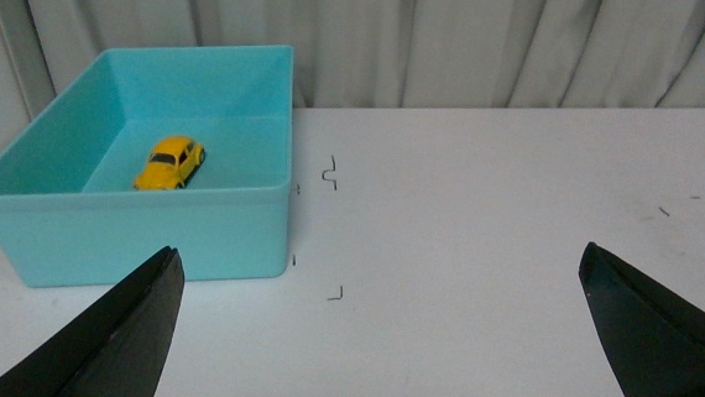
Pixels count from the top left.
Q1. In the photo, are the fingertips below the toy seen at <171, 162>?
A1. Yes.

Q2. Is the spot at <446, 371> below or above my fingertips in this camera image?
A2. In the camera image, the spot at <446, 371> is below the fingertips.

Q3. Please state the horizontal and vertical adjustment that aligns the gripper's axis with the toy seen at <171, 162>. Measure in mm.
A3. The gripper should go 169 millimetres to the left and 195 millimetres down.

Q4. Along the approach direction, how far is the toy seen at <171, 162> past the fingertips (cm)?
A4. Something like 34.9 centimetres.

